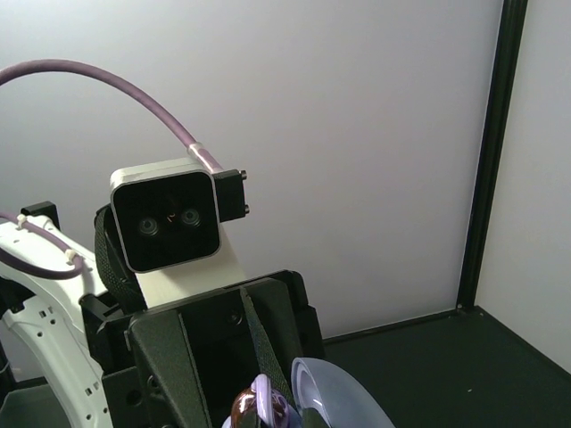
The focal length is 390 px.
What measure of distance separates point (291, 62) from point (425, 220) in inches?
17.87

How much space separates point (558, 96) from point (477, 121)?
15.4cm

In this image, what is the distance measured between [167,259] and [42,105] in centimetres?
56.2

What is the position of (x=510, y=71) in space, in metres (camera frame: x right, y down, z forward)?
(0.440, -0.278, 0.766)

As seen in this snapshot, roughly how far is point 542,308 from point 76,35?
0.962 m

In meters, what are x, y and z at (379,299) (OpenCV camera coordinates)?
(0.218, 0.198, 0.904)

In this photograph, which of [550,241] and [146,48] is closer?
[146,48]

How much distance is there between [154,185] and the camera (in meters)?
0.151

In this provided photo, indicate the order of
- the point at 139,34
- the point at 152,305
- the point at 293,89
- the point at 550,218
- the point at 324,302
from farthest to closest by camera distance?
the point at 324,302
the point at 550,218
the point at 293,89
the point at 139,34
the point at 152,305

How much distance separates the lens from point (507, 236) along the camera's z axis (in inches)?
33.01

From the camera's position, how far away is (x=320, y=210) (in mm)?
781

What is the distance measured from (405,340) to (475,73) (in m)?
0.562

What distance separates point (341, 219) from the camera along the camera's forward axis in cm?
80.2

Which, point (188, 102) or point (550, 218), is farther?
point (550, 218)

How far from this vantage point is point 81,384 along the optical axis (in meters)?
0.427

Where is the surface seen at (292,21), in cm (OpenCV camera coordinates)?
(1.1, -32.0, 64.2)

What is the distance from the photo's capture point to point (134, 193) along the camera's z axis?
0.487 feet

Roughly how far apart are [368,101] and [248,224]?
12.75 inches

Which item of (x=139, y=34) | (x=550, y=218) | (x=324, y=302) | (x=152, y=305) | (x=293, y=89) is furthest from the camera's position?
(x=324, y=302)

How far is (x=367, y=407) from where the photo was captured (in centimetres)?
10.6

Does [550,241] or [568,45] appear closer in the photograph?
[568,45]

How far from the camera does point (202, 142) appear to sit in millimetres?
667

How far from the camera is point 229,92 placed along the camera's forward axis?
652 millimetres
